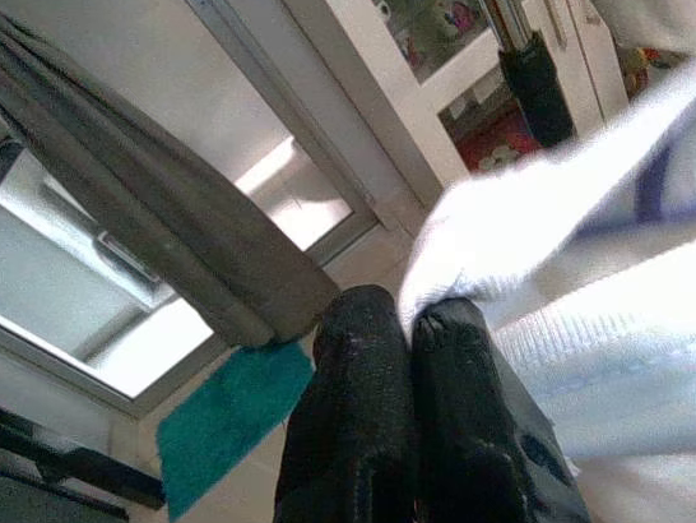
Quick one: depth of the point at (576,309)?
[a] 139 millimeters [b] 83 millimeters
[b] 83 millimeters
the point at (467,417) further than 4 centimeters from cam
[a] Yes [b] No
[a] Yes
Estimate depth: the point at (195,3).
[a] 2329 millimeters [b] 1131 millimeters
[b] 1131 millimeters
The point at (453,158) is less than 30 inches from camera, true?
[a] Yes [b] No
[b] No
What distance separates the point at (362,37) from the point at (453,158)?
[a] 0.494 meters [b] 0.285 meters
[b] 0.285 meters
